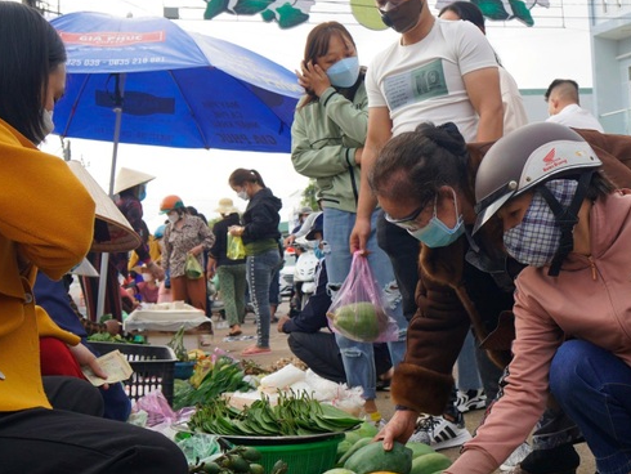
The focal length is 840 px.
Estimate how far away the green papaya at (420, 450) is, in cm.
354.7
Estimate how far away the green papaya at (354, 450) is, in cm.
352.9
